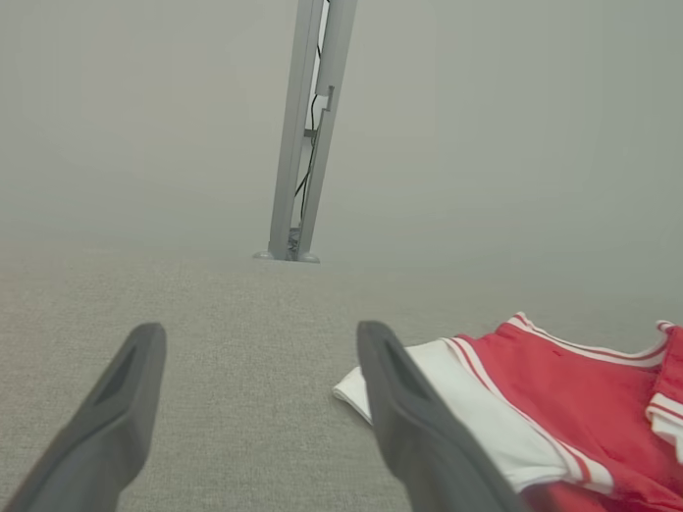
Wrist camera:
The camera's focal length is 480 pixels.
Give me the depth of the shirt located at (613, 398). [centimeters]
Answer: 32.1 centimeters
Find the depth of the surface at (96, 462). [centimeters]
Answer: 6.5 centimeters
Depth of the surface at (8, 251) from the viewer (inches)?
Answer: 14.7 inches
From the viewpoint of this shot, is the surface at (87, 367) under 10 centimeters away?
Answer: no
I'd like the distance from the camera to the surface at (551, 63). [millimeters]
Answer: 721 millimeters
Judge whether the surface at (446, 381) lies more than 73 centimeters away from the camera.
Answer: no
